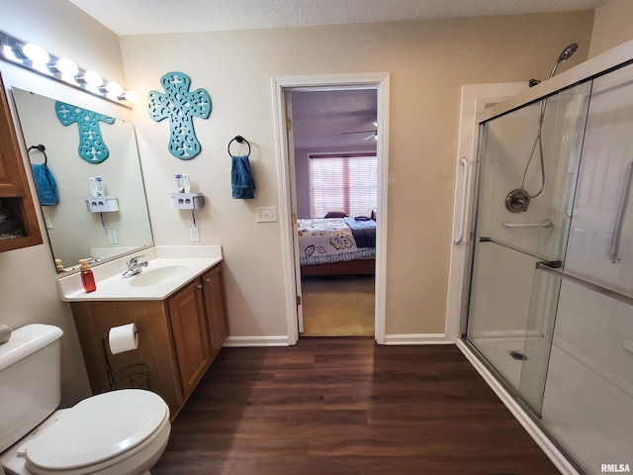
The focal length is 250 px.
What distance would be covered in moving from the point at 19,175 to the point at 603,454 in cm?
287

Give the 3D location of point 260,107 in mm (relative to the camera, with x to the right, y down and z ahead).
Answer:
(-412, -959, 1837)

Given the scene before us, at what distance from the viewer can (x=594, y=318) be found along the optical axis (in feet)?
5.21

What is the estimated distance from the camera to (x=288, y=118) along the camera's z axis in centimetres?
192

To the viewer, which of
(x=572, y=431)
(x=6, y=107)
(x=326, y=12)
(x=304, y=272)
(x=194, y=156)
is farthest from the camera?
(x=304, y=272)

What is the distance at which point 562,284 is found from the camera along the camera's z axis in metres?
1.63

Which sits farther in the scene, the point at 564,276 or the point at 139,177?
the point at 139,177

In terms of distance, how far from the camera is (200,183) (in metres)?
1.95

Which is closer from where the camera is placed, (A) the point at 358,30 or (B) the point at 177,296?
(B) the point at 177,296

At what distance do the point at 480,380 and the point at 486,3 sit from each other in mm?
2477

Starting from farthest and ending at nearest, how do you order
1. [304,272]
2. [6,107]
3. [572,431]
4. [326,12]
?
1. [304,272]
2. [326,12]
3. [572,431]
4. [6,107]

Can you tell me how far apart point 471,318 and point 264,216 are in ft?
6.26

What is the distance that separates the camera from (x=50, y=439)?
0.94 metres

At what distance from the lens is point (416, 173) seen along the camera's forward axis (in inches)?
74.7

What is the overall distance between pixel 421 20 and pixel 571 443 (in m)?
2.60

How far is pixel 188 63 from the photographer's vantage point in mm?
1801

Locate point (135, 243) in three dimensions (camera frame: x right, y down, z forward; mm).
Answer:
(-1357, 48, 1873)

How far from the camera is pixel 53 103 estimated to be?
1.38 meters

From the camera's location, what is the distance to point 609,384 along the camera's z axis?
1.41 meters

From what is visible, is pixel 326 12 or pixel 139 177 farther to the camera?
pixel 139 177

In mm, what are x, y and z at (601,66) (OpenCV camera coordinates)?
(1210, -724, 1057)

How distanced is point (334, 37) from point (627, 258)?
2.31 metres

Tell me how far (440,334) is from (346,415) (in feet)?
3.67
